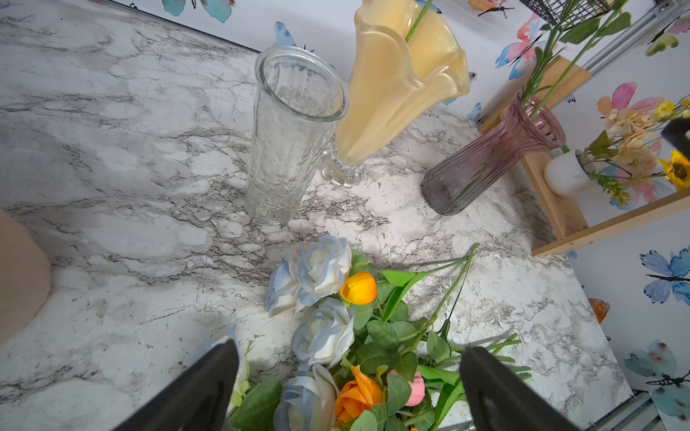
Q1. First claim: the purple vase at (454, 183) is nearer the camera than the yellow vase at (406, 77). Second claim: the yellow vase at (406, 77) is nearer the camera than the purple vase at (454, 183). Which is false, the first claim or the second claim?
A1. the first claim

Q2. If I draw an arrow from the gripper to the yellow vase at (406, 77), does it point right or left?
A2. right

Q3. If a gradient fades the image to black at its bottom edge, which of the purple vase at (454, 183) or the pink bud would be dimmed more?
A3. the pink bud

